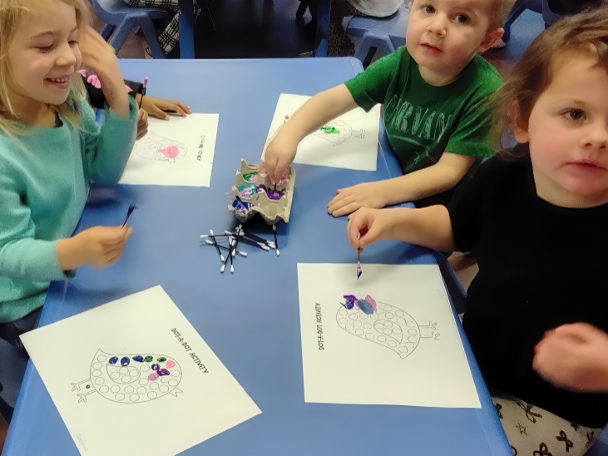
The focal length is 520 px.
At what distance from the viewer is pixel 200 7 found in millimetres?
2677

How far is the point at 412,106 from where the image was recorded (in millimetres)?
1218

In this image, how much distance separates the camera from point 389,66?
122 cm

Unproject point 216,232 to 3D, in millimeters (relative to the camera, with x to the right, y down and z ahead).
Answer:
(-159, 8, 946)

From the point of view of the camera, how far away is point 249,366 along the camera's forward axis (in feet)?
2.47

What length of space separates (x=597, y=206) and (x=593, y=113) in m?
0.15

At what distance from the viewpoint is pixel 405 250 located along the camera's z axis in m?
0.95

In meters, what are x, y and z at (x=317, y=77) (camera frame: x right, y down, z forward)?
(0.03, -0.40, 1.40)

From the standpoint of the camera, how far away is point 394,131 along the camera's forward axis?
1.26m

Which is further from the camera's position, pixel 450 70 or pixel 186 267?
pixel 450 70

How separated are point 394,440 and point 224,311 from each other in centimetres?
31

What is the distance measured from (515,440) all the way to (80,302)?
2.42ft

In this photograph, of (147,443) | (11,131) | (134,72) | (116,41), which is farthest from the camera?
(116,41)

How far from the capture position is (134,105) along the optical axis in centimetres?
105

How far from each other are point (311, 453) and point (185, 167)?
633 millimetres

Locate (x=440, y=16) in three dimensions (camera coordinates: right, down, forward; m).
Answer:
(0.28, -0.43, 1.07)

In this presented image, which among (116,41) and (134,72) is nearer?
(134,72)

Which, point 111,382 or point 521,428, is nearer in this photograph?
point 111,382

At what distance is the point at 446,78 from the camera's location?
1.18 m

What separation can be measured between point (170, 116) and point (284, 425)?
793 millimetres

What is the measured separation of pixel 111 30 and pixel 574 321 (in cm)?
260

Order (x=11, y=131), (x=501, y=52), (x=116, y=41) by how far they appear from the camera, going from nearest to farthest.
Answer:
(x=11, y=131)
(x=116, y=41)
(x=501, y=52)

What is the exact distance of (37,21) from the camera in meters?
0.79
